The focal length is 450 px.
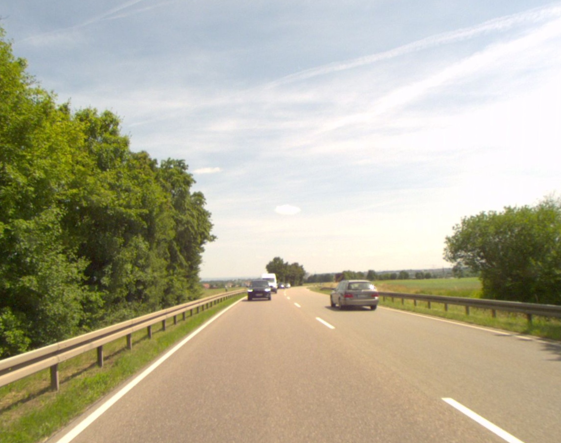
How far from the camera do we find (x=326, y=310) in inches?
923

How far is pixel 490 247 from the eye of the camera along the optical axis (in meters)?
32.9

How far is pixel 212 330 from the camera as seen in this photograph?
1470 cm

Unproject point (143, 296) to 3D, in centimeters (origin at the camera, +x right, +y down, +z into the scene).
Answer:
(-600, 324, 1883)

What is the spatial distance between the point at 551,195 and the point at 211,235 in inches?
1115

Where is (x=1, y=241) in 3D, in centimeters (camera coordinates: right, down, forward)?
(-553, 41, 854)

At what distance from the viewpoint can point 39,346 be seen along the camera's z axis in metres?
9.97

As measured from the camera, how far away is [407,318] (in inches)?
701

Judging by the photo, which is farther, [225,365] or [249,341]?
[249,341]

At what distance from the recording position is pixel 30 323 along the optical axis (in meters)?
10.1

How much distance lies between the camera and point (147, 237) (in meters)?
18.9

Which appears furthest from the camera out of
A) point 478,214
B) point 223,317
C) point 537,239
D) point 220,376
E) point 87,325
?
point 478,214

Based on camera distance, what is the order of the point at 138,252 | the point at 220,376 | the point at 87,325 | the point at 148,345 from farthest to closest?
the point at 138,252
the point at 87,325
the point at 148,345
the point at 220,376

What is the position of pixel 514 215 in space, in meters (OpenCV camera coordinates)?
(15.90, -0.22, 32.39)

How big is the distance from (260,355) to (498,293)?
32486 mm

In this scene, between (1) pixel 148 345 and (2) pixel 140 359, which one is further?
(1) pixel 148 345

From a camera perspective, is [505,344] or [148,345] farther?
[148,345]

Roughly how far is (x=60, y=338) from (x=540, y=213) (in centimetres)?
3306

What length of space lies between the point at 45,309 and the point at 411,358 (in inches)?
328

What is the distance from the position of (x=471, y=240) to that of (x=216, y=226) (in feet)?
62.2

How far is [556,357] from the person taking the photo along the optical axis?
9022 millimetres

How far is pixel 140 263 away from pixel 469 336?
12.0 m

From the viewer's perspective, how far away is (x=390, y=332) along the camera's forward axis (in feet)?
43.8
